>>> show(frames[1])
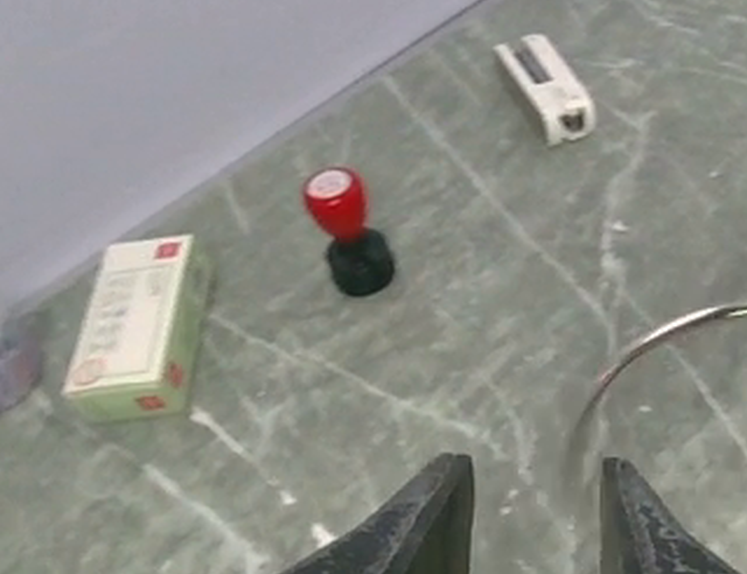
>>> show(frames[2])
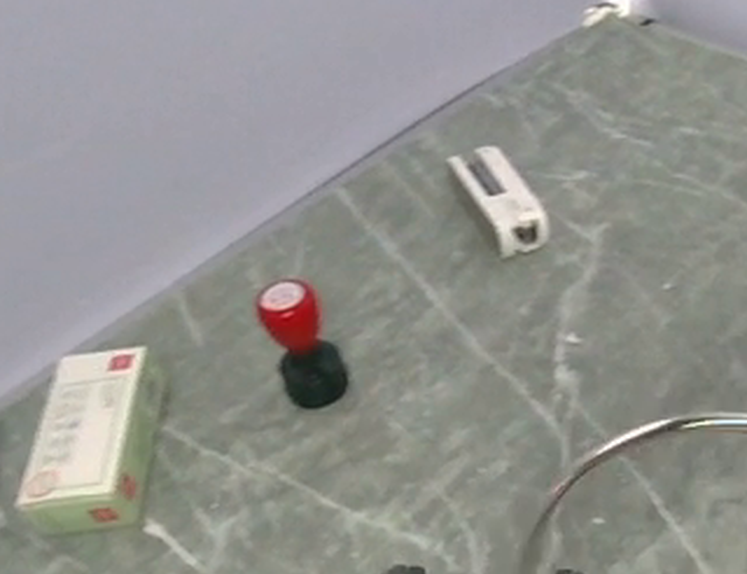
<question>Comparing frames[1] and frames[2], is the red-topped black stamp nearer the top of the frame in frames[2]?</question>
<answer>no</answer>
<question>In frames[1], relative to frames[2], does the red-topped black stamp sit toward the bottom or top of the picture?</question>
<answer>top</answer>
